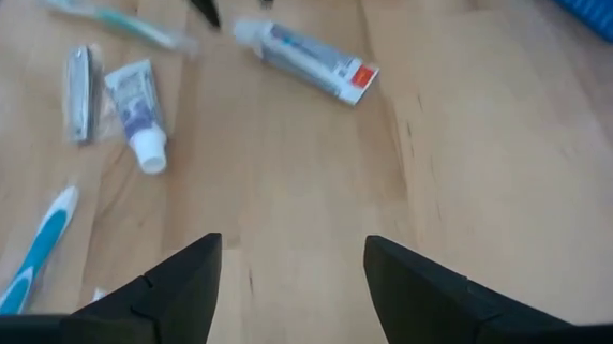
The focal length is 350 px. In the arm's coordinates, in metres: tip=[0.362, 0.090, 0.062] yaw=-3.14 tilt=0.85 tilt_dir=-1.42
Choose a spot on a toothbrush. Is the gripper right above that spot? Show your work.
Toothbrush: pixel (35, 250)
Spot straight below the gripper: (312, 292)
Offset right in the image ≈ -0.155 m
Offset up in the image ≈ 0.024 m
Image right, in the arm's axes = (cos(yaw), sin(yaw)) = (cos(-3.14), sin(-3.14)) = (-1.000, -0.002)
Image up, in the arm's axes = (-sin(yaw), cos(yaw)) = (0.002, -1.000)
Move = offset right × image right + offset up × image up = -0.155 × (-1.000, -0.002) + 0.024 × (0.002, -1.000) = (0.155, -0.024) m
Target = tip + move = (0.362, 0.090) + (0.155, -0.024) = (0.517, 0.066) m
Distance to move = √(0.155² + (-0.024)²) = 0.157 m
Lined up (within 0.02 m)? 0.157 ≥ 0.02, so no
